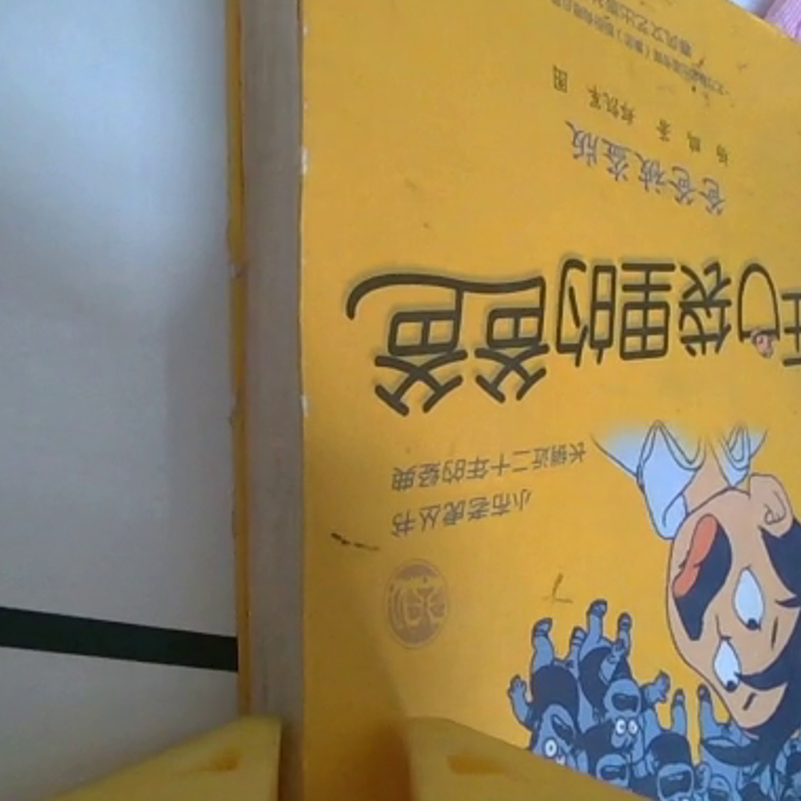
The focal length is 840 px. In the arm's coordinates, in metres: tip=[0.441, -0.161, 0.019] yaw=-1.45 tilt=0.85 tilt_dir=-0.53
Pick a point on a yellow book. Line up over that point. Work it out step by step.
Yellow book: at (574, 504)
Spot straight below the gripper: (345, 759)
Offset right in the picture ~ 0.033 m
Offset up in the picture ~ 0.030 m
Picture right, in the arm's axes = (cos(yaw), sin(yaw)) = (cos(-1.45), sin(-1.45)) = (0.121, -0.993)
Picture up, in the arm's axes = (-sin(yaw), cos(yaw)) = (0.993, 0.121)
Move = offset right * picture right + offset up * picture up = 0.033 * (0.121, -0.993) + 0.030 * (0.993, 0.121) = (0.034, -0.029) m
Target = tip + move = (0.441, -0.161) + (0.034, -0.029) = (0.475, -0.190) m
Distance to move = sqrt(0.034**2 + (-0.029)**2) = 0.045 m
Lined up to begin with (within 0.02 m)? 0.045 >= 0.02, so no
